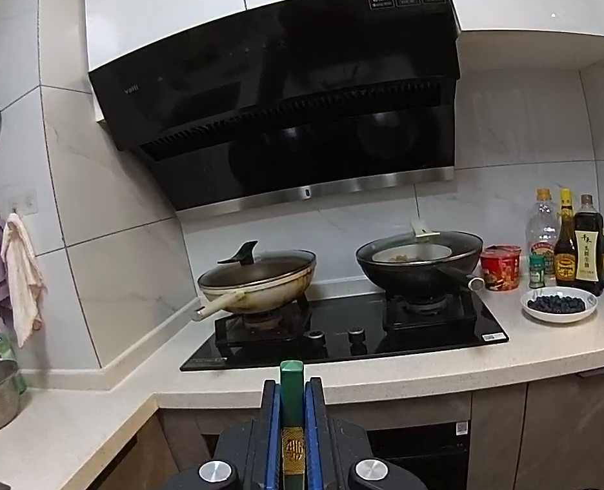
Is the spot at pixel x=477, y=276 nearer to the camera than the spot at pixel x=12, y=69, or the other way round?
the spot at pixel x=12, y=69
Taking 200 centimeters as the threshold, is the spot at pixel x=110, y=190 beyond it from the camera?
no
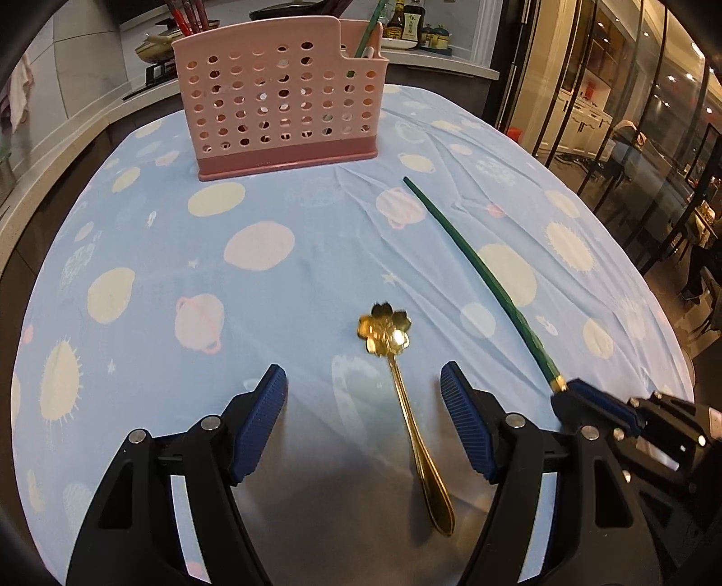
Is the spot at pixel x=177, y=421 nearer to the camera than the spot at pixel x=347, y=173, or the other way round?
the spot at pixel x=177, y=421
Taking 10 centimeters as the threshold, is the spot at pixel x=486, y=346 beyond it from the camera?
yes
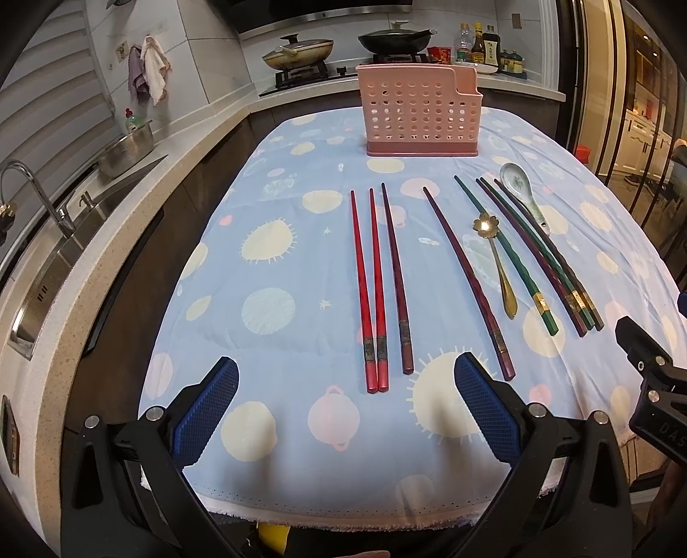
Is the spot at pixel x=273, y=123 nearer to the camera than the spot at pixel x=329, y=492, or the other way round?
the spot at pixel x=329, y=492
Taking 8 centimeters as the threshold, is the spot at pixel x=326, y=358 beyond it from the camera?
yes
